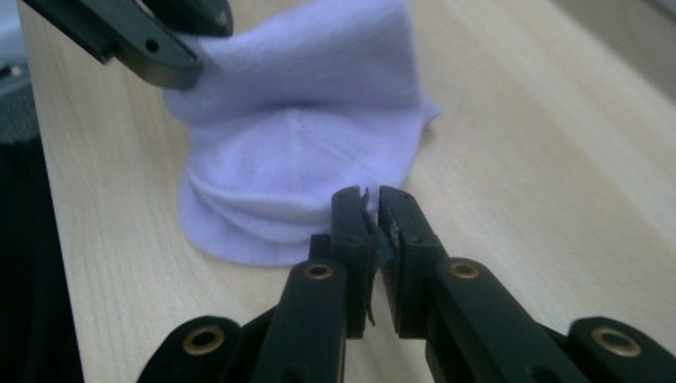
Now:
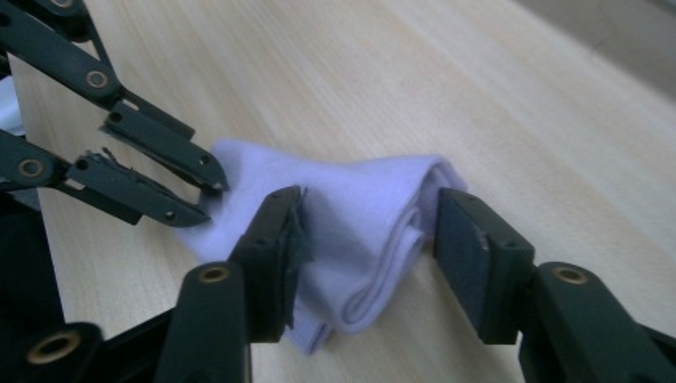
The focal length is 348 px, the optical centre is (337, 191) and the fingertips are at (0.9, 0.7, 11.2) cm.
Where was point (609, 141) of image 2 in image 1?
[616, 130]
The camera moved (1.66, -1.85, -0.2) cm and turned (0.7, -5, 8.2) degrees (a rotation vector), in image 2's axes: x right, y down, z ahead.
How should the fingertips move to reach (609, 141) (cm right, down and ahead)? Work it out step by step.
In image 1: (616, 130)
Lens distortion: small
Corrected for the turn = (616, 130) rotated by (-0.7, 5, -8.2) degrees = (656, 85)
Parallax in y = 85 - 141 = -56 px
Pixels from centre = 85 - 191 = -106 px
Depth = (focal length * move down - pixels from centre * move ahead) / parallax = (348 * (-1.85) - (-106) * (-0.2)) / (-56) = (-643.8 - 21.2) / (-56) = -665 / (-56) = 11.9 cm
Right of the camera = (x - centre x) * depth / focal length = (609 - 337) * 11.9 / 348 = 9.3 cm
Down from the camera = (y - centre y) * depth / focal length = (141 - 191) * 11.9 / 348 = -1.7 cm
From the fingertips = (right, down, depth) - fingertips = (9.3, -1.7, 11.9) - (0.9, 0.7, 11.2) = (8.4, -2.4, 0.7) cm
Would closing now pinch that exact spot? no
